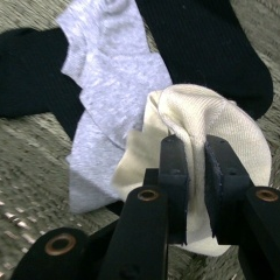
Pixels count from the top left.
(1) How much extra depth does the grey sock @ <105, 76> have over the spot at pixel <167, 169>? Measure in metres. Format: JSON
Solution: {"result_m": 0.123}
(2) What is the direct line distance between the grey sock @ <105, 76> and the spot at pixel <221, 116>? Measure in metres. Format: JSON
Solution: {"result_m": 0.110}
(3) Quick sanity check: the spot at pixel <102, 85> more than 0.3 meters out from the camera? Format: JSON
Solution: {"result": false}
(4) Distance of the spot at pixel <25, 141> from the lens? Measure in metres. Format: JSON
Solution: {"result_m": 0.241}
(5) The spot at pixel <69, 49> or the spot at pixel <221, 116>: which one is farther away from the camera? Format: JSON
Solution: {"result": "spot at pixel <69, 49>"}
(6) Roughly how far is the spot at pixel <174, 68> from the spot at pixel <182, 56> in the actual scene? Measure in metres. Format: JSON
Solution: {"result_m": 0.012}
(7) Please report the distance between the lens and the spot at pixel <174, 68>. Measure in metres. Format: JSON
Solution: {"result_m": 0.212}
